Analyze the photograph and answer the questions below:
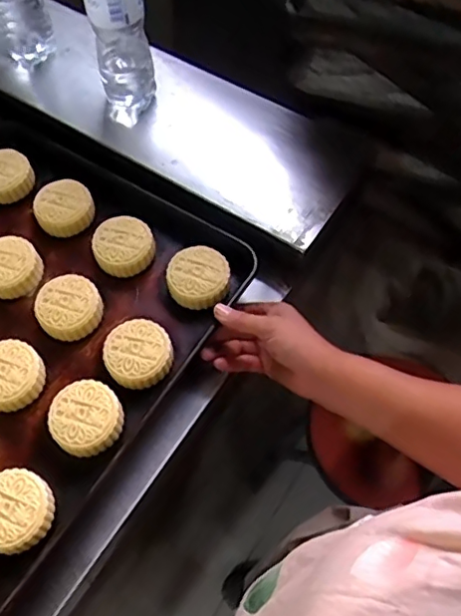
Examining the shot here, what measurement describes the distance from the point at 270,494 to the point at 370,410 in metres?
0.920

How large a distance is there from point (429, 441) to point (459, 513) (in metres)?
0.197

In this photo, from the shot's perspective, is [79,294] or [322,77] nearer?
[79,294]

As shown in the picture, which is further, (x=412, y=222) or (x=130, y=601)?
(x=130, y=601)

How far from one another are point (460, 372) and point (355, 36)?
2.315 feet

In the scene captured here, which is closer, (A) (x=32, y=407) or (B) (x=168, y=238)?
(A) (x=32, y=407)

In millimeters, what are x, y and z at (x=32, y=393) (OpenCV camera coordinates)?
(-192, 83, 549)

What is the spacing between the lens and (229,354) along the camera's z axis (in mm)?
581

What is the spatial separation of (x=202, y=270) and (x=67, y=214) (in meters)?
0.175

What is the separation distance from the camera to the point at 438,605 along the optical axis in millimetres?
241

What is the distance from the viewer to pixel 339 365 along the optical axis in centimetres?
51.4

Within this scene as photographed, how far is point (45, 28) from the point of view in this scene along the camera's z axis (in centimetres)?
71.0

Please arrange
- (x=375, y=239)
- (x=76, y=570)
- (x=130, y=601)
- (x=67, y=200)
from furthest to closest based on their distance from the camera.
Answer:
1. (x=130, y=601)
2. (x=375, y=239)
3. (x=67, y=200)
4. (x=76, y=570)

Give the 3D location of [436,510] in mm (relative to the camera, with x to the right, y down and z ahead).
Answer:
(104, 102, 289)

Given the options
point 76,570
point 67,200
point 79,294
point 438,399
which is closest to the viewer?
point 438,399

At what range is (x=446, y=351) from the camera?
110.3 cm

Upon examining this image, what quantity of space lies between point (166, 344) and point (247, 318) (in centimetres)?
8.4

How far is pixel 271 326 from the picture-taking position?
0.532 meters

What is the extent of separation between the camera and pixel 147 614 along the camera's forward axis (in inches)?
48.66

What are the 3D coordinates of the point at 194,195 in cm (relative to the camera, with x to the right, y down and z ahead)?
(-4.1, -12.8, 64.5)

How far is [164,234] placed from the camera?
2.150ft

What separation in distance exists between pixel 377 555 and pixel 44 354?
1.351ft

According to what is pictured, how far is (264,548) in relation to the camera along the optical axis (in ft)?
4.335
